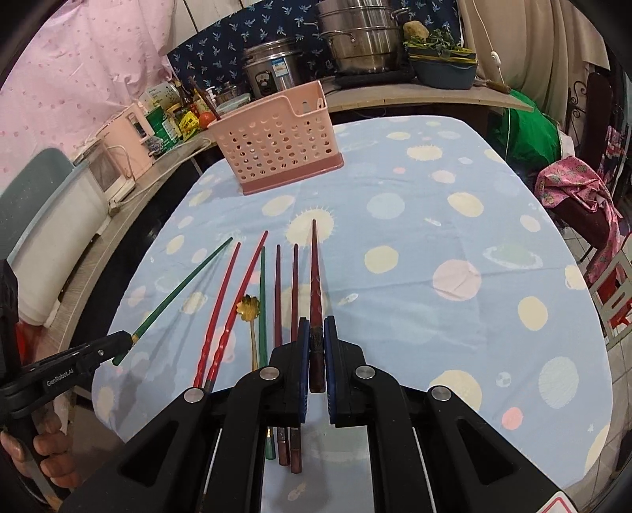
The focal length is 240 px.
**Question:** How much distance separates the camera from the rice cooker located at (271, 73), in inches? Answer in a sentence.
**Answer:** The rice cooker located at (271, 73) lies at roughly 27.4 inches from the camera.

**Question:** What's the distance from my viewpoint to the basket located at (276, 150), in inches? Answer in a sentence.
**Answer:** Relative to the camera, the basket located at (276, 150) sits at a depth of 14.0 inches.

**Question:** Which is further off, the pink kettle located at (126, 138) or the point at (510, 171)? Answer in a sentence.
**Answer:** Of the pink kettle located at (126, 138) and the point at (510, 171), the one sitting further away is the pink kettle located at (126, 138).

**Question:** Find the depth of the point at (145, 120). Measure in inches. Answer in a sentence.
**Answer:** Along the camera's viewing axis, the point at (145, 120) is 22.0 inches out.

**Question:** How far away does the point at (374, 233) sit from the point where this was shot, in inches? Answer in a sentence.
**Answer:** The point at (374, 233) appears at a camera distance of 10.6 inches.

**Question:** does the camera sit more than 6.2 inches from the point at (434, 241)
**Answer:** Yep.

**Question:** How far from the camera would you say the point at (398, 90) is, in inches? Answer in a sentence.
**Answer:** The point at (398, 90) sits 22.3 inches from the camera.

